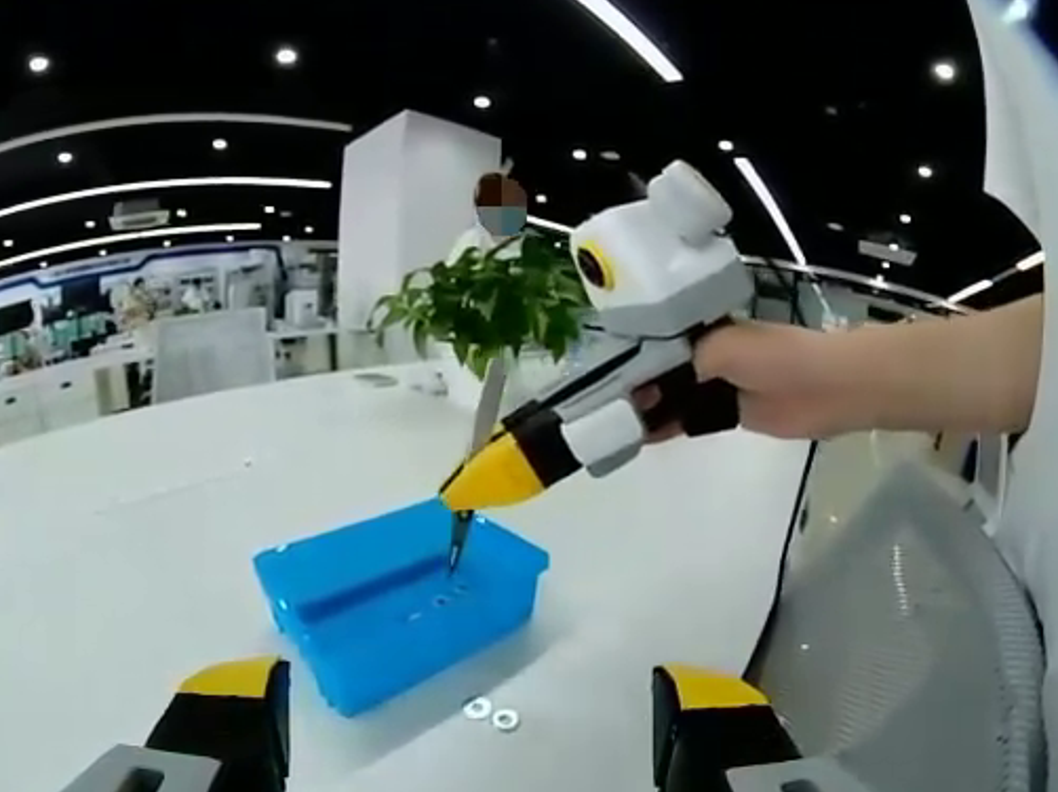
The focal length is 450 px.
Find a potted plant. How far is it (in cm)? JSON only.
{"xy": [496, 302], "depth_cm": 70.5}
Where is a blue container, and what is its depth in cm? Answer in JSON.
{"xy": [378, 618], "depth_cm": 29.6}
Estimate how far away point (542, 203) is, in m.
4.258
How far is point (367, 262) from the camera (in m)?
3.105
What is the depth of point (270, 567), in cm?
27.2
